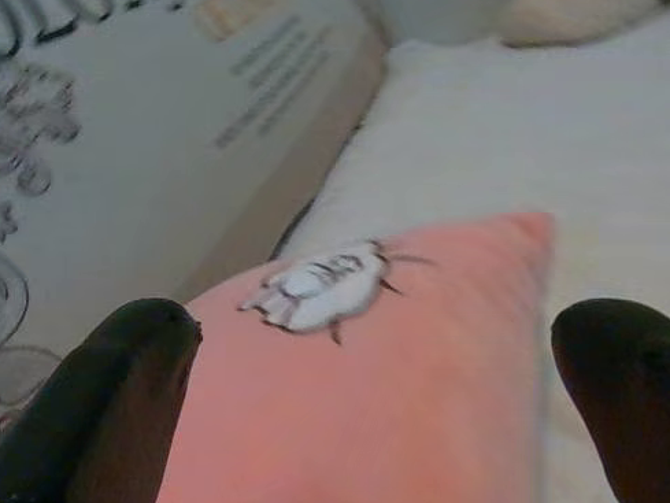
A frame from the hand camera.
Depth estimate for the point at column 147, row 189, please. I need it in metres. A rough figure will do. About 0.45 m.
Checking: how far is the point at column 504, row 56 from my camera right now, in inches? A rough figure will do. Roughly 38 in.
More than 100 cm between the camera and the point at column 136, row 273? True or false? false
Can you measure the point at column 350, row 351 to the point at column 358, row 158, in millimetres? Straight line: 573 mm.
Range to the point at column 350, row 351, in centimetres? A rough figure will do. It's roughly 23 cm from the lens.
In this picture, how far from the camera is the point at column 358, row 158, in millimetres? Around 778 mm.
